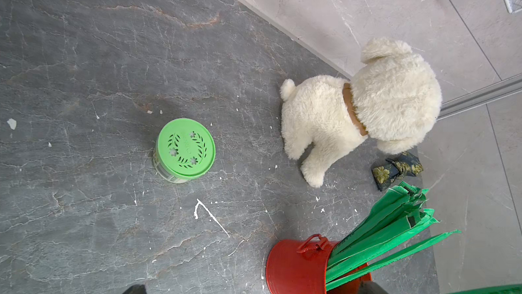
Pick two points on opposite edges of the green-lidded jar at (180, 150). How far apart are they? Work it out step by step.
True size ~ 6.7 cm
Endpoints: (156, 144), (214, 159)
Size in the image = sqrt((214 - 156)**2 + (159 - 144)**2) = 60 px
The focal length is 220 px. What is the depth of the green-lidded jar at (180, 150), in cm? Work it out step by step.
Distance = focal length * true size / size in the image = 220 * 6.7 / 60 = 24.6 cm
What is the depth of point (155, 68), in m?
0.30
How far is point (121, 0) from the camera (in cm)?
29.8
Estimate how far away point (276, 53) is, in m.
0.45
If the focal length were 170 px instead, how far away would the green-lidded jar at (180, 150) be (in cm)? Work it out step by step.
Distance = focal length * true size / size in the image = 170 * 6.7 / 60 = 19.0 cm
